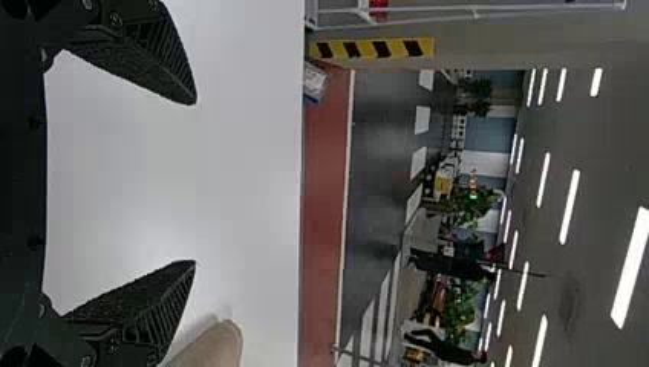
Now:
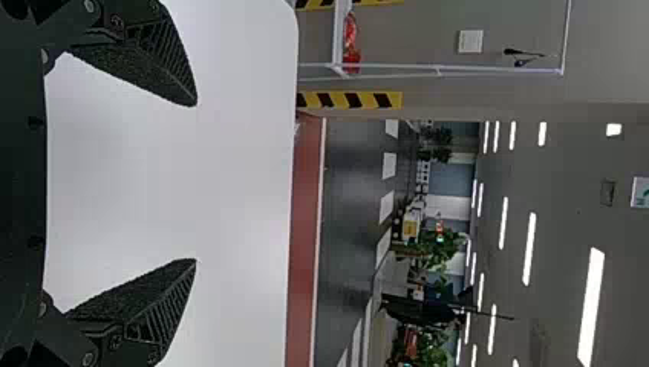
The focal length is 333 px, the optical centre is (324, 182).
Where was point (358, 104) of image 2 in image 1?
[387, 54]
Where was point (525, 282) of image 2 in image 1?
[562, 241]
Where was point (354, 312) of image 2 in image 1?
[383, 265]
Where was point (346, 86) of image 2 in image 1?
[374, 34]
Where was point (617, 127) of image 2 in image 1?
out of view
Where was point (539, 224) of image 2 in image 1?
[583, 182]
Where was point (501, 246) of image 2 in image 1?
[538, 205]
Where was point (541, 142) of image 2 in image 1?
[593, 92]
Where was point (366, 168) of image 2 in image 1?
[397, 124]
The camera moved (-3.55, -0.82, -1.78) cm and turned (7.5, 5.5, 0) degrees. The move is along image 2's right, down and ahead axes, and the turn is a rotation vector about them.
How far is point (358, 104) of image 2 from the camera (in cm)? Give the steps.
Same point in image 1: (387, 54)
Lens distortion: small
Without the rotation = (387, 54) rotated by (-7.5, -5.5, 0) degrees = (353, 103)
Parallax in x = 353 − 358 = -5 px, too small to triangulate
Depth ≈ 212.9 cm
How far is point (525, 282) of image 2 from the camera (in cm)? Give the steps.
Same point in image 1: (562, 241)
Lens distortion: small
Without the rotation = (562, 241) rotated by (-7.5, -5.5, 0) degrees = (523, 282)
Parallax in x = 523 − 525 = -2 px, too small to triangulate
Depth ≈ 570.7 cm
